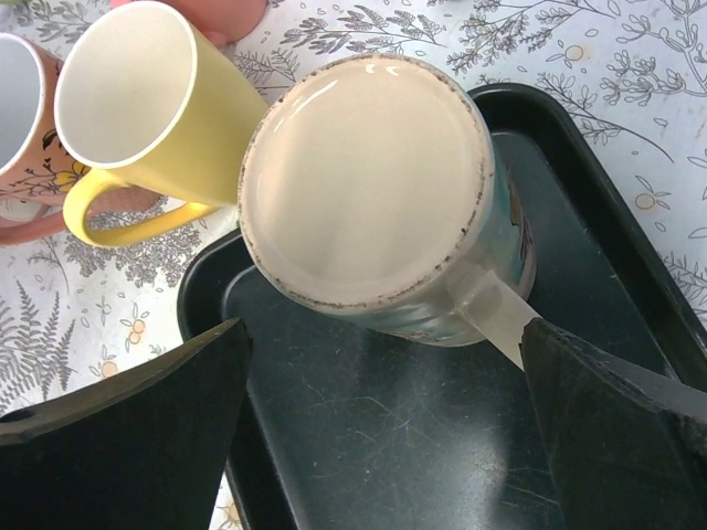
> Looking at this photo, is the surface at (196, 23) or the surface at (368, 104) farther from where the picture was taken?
The surface at (196, 23), by depth.
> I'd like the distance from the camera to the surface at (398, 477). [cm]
Estimated at 24.9 cm.
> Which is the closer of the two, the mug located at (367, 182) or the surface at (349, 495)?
That's the mug located at (367, 182).
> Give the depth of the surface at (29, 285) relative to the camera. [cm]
37.2 cm.
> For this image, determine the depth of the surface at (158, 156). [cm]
21.5 cm, roughly.
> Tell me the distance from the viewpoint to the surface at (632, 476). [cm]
About 7.8 cm from the camera.
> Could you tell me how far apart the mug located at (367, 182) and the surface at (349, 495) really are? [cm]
The distance is about 19.5 cm.
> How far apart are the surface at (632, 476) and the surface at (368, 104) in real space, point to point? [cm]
Estimated: 10.6 cm.
